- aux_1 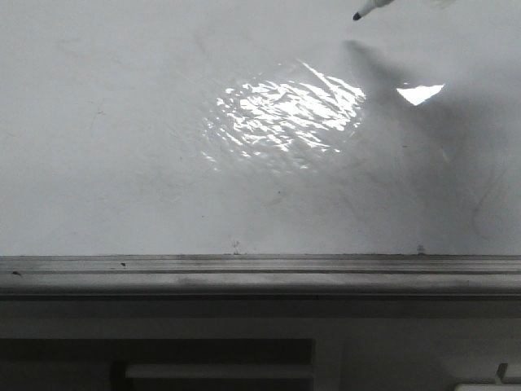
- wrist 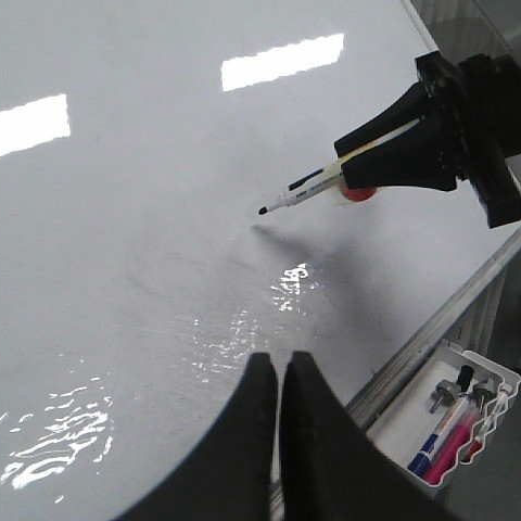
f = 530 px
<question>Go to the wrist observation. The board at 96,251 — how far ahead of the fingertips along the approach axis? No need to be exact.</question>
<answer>204 mm</answer>
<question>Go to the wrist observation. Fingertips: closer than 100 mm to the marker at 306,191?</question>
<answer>nope</answer>
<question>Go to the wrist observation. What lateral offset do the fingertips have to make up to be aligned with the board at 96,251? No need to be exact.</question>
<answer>107 mm left</answer>
